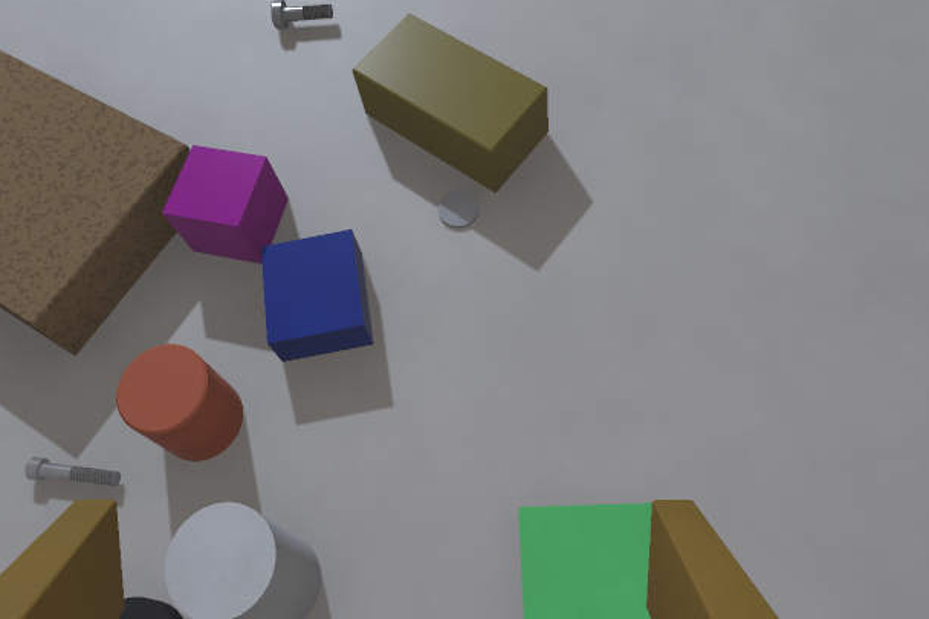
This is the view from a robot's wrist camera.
To point right at the block @ column 453, row 101, I need to shift 1 cm right and 7 cm up.
To point right at the cube @ column 226, row 204, I need to shift 9 cm left and 2 cm up.
To point right at the cylinder @ column 240, row 567, I need to shift 6 cm left and 8 cm down.
To point right at the tile @ column 585, row 561, I need to shift 6 cm right and 10 cm down.
To point right at the box @ column 57, row 197, I need to shift 16 cm left and 3 cm up.
